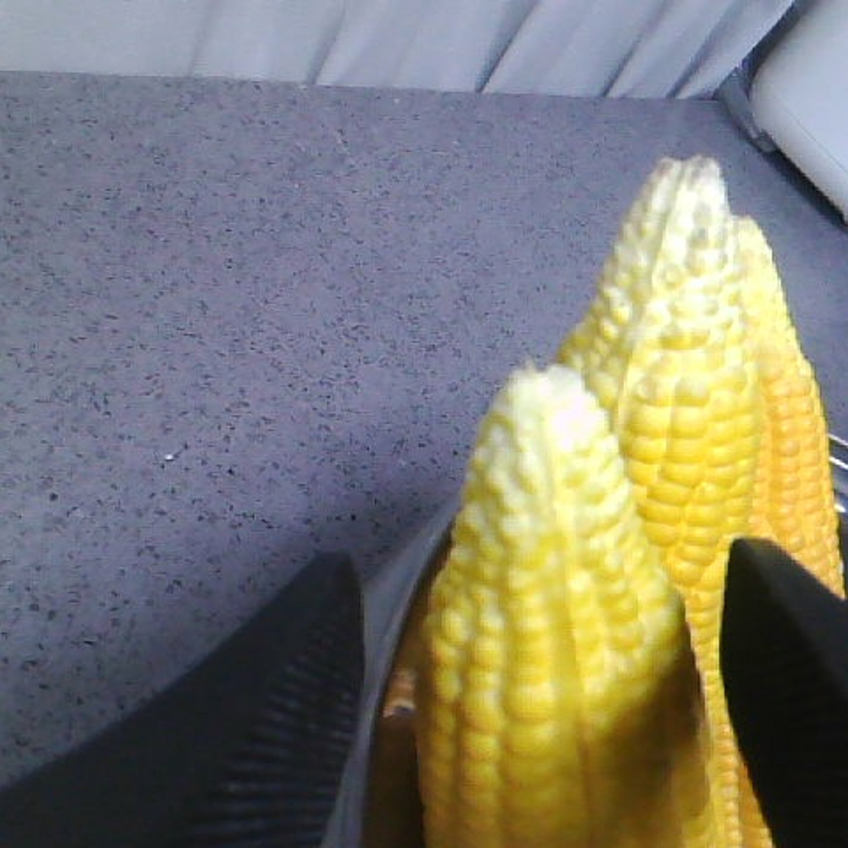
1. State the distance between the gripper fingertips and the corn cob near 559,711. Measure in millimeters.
15 millimeters
